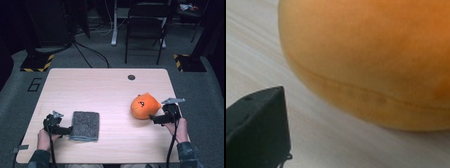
<question>how far is it the spot at (235,20) to the plush toy at (416,24)</question>
<answer>19.8 cm</answer>
<question>Estimate, in the real 3D scene, the distance from the spot at (403,25) to the spot at (323,163).</question>
<answer>11.6 cm</answer>
<question>What distance separates the spot at (446,86) from the spot at (316,68)?</question>
<answer>5.8 cm</answer>
<question>Determine whether the plush toy at (416,24) is positioned at a distance of less than 20 cm from the camera.</question>
<answer>Yes</answer>
